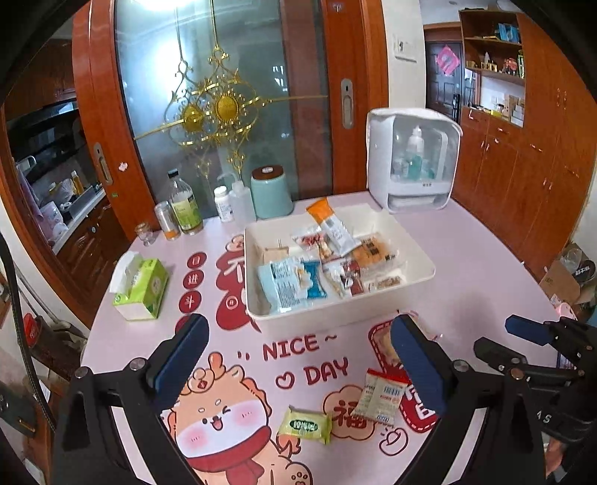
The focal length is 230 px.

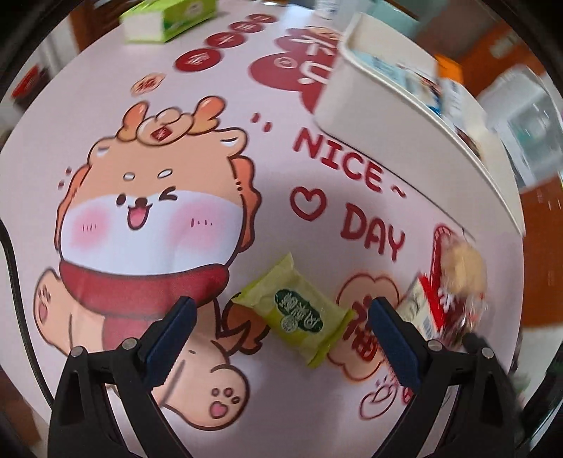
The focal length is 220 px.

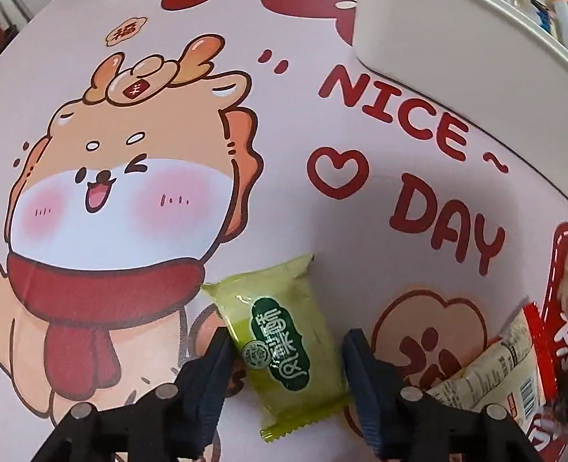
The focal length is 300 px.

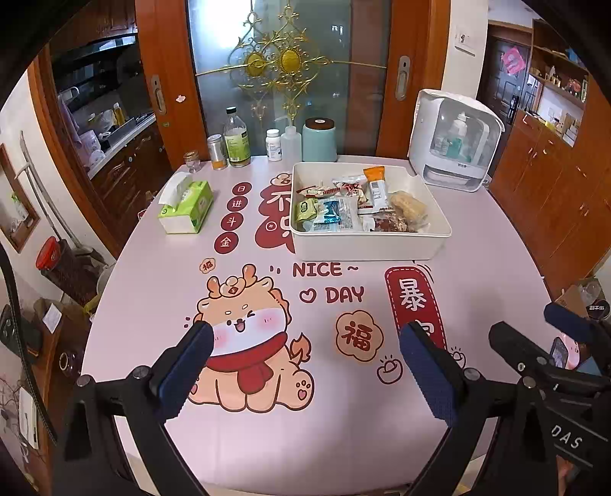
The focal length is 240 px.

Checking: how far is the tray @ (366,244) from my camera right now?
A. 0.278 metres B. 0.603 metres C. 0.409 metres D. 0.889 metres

C

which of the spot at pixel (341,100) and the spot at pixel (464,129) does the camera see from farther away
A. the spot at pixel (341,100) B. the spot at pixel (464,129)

A

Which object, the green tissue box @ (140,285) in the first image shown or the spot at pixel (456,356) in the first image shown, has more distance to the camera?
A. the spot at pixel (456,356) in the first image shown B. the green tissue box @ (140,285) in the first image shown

B

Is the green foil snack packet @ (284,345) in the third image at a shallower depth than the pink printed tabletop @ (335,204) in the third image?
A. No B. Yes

B

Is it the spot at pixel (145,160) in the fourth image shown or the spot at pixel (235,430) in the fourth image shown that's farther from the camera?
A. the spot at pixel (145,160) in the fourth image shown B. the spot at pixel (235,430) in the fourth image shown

A

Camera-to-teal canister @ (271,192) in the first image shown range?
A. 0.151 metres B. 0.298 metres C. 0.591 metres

C

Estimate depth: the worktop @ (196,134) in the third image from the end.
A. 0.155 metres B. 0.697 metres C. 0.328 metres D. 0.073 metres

A

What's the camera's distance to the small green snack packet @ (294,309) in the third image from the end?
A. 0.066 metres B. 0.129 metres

B

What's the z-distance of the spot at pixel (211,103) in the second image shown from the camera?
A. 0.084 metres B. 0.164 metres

B

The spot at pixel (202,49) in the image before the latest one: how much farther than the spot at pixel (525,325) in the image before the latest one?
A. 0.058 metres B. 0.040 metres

A

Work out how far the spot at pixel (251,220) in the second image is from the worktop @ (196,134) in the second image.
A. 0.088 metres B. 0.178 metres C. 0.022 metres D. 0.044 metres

A

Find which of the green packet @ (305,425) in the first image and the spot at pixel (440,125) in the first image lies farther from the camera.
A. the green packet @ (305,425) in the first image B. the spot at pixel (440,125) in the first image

B

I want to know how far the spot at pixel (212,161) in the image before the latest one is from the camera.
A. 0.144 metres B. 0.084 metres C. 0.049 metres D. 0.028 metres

A

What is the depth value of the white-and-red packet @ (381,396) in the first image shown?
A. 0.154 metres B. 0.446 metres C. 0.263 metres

C

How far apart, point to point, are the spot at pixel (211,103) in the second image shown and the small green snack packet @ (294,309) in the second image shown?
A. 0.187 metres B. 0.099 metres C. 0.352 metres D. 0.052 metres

A

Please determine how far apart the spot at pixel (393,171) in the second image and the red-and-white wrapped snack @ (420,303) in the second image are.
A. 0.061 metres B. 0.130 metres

B

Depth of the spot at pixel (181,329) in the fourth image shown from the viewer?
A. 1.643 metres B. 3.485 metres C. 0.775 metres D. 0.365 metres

D

